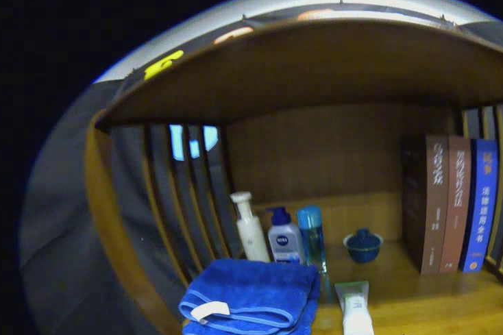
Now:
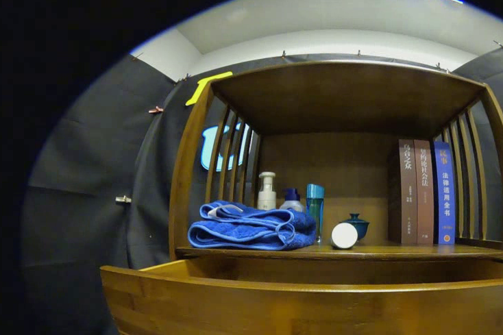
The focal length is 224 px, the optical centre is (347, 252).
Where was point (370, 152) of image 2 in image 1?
[377, 131]
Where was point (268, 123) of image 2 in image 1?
[228, 110]
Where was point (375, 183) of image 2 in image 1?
[385, 173]
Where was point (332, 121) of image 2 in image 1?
[316, 96]
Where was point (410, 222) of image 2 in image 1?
[434, 253]
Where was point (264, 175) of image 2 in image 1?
[238, 199]
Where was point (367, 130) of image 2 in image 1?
[370, 100]
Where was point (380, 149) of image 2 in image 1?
[391, 127]
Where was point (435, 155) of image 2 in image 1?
[476, 162]
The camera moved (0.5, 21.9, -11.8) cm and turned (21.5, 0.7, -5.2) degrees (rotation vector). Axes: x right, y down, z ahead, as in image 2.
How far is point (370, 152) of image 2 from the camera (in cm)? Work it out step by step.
Same point in image 1: (377, 131)
Lens distortion: too large to triangulate
Depth ~ 59.3 cm
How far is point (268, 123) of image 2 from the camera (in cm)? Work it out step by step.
Same point in image 1: (228, 110)
Lens distortion: too large to triangulate
Depth ~ 49.1 cm
